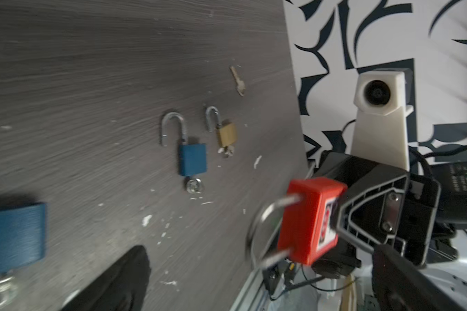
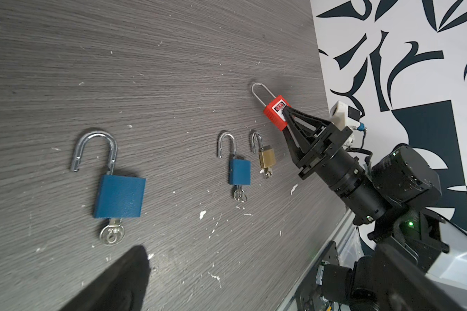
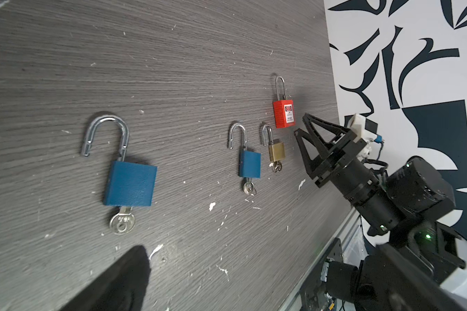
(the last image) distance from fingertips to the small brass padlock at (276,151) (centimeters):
31
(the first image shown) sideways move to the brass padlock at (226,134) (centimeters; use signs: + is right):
-4
